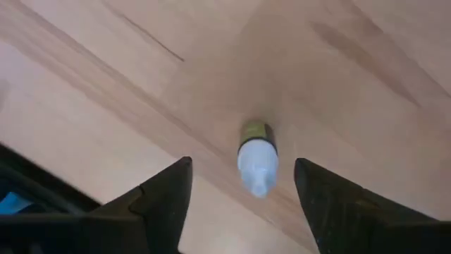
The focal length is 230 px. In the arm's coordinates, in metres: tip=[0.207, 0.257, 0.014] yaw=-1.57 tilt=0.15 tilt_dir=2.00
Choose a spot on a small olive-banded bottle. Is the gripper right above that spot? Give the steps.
Small olive-banded bottle: pixel (255, 156)
Spot straight below the gripper: (248, 166)
Offset right in the image ≈ 0.003 m
Offset up in the image ≈ 0.011 m
Image right, in the arm's axes = (cos(yaw), sin(yaw)) = (cos(-1.57), sin(-1.57)) = (0.001, -1.000)
Image up, in the arm's axes = (-sin(yaw), cos(yaw)) = (1.000, 0.001)
Move = offset right · image right + offset up · image up = 0.003 · (0.001, -1.000) + 0.011 · (1.000, 0.001) = (0.011, -0.003) m
Goal = tip + move = (0.207, 0.257) + (0.011, -0.003) = (0.218, 0.254) m
Distance to move = √(0.011² + (-0.003)²) = 0.011 m
Lined up (within 0.02 m)? 0.011 < 0.02, so yes
